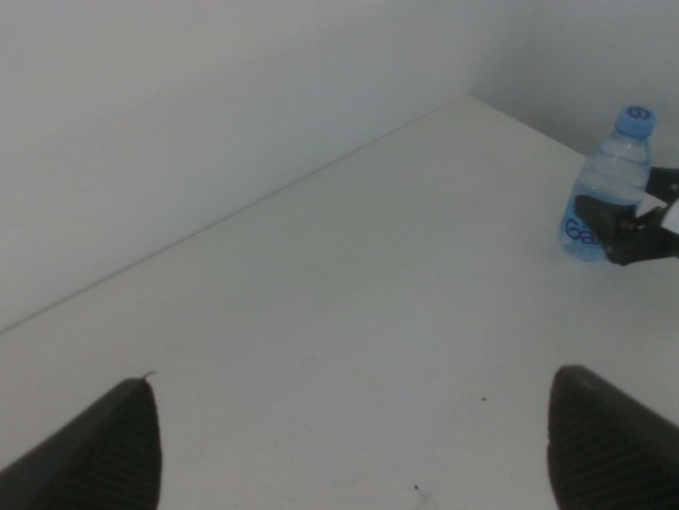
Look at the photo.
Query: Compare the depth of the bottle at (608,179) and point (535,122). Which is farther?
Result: Point (535,122).
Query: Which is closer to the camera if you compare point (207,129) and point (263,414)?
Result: Point (263,414).
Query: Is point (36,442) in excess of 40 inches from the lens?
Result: No.
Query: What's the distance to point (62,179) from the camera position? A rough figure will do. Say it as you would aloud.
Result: Twenty-three inches.
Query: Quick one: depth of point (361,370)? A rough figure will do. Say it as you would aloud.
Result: Twenty-three inches.
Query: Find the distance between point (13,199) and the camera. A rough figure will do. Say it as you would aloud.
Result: Twenty-two inches.
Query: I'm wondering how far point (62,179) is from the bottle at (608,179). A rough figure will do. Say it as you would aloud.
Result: Twenty inches.
